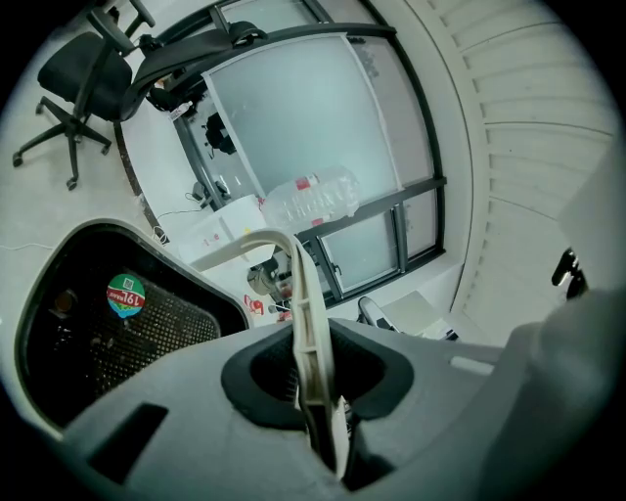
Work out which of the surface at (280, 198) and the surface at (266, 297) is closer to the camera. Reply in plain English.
That would be the surface at (280, 198).

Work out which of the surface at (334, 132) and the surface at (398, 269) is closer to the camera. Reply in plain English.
That would be the surface at (334, 132).

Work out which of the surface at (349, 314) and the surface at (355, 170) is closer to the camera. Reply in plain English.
That would be the surface at (355, 170).

